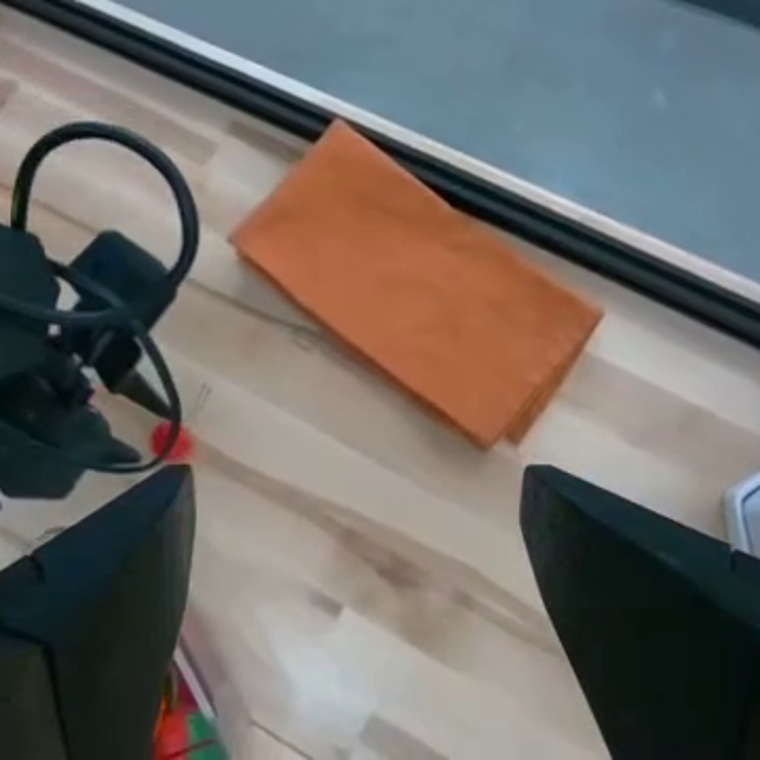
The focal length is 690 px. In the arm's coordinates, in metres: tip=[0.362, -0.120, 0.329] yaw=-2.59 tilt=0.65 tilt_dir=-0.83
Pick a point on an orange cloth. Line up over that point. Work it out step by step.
Orange cloth: at (402, 273)
Where the gripper would land: (405, 555)
Gap right in the image ≈ 0.002 m
Gap up in the image ≈ 0.185 m
Image right, in the arm's axes = (cos(yaw), sin(yaw)) = (cos(-2.59), sin(-2.59)) = (-0.852, -0.524)
Image up, in the arm's axes = (-sin(yaw), cos(yaw)) = (0.524, -0.852)
Move = gap right × image right + gap up × image up = 0.002 × (-0.852, -0.524) + 0.185 × (0.524, -0.852) = (0.095, -0.159) m
New position = tip + move = (0.362, -0.120) + (0.095, -0.159) = (0.457, -0.279) m
Distance to move = √(0.095² + (-0.159)²) = 0.185 m
Already lined up (within 0.02 m)? 0.185 ≥ 0.02, so no
